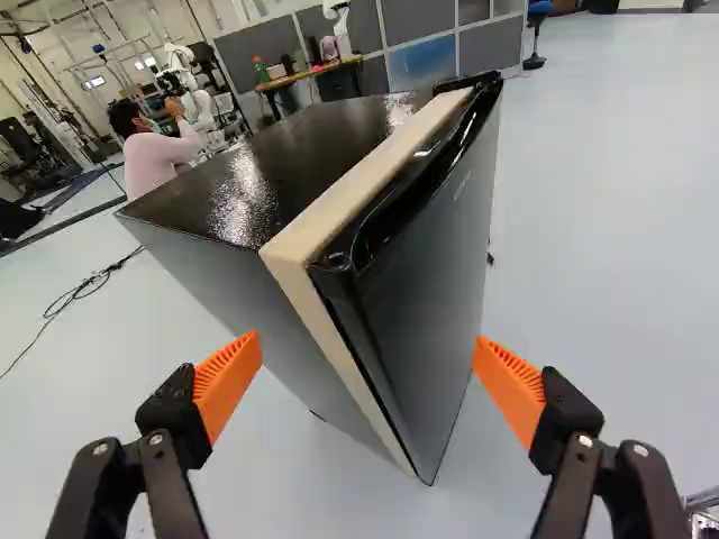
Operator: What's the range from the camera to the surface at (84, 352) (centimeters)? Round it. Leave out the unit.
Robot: 142
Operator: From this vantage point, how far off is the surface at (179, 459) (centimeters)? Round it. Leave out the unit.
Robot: 10
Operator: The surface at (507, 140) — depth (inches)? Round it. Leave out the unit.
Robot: 83
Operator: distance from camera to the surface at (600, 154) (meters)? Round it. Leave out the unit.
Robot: 1.68
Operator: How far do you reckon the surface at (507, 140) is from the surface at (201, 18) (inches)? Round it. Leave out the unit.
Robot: 270
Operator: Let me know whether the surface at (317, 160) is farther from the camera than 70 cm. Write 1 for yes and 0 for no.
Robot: 0
